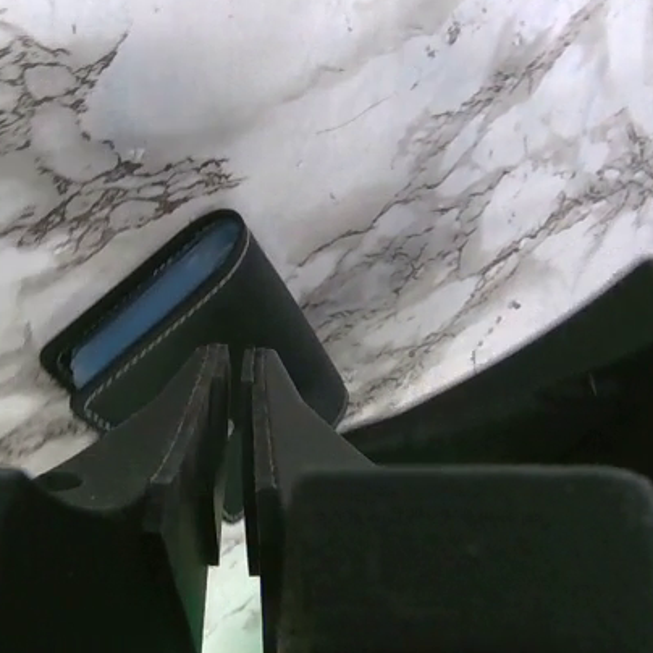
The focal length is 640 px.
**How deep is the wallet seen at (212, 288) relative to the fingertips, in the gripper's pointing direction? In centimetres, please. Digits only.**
3.7

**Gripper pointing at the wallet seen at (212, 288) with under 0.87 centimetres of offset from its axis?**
No

